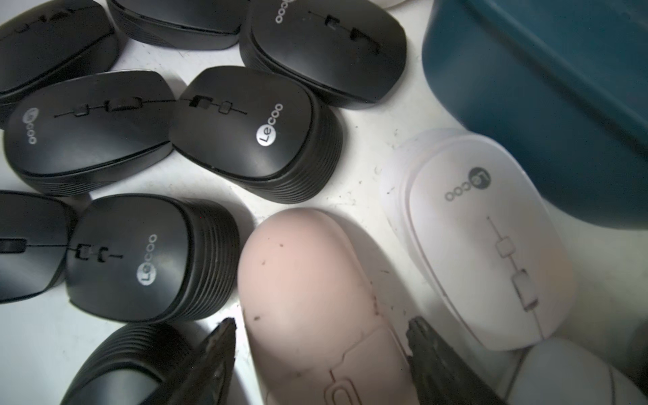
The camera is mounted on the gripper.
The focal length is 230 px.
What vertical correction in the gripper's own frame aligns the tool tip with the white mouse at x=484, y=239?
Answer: Go 3.4 centimeters up.
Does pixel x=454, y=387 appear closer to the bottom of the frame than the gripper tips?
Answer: Yes.
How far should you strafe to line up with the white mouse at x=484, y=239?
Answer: Just about 6.5 centimeters right.
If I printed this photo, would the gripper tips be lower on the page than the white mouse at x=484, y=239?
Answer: Yes.
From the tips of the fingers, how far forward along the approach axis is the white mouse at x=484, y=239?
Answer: Approximately 1.3 centimeters.
